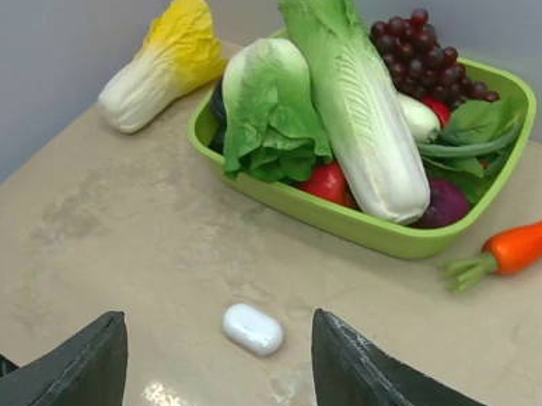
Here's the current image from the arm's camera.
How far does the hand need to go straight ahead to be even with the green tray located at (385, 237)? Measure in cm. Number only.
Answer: 29.2
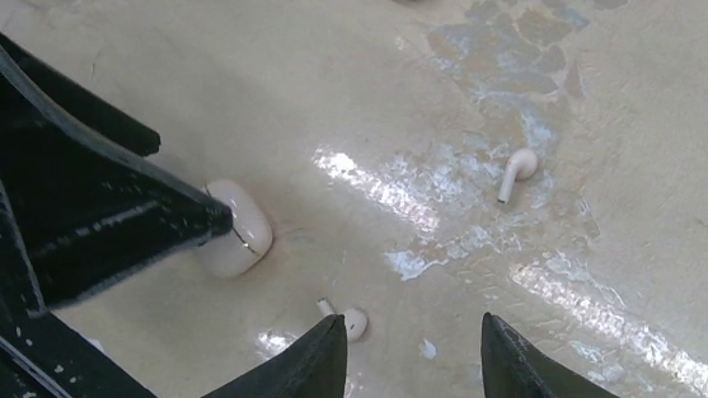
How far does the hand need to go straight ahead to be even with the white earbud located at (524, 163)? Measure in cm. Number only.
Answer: 12.4
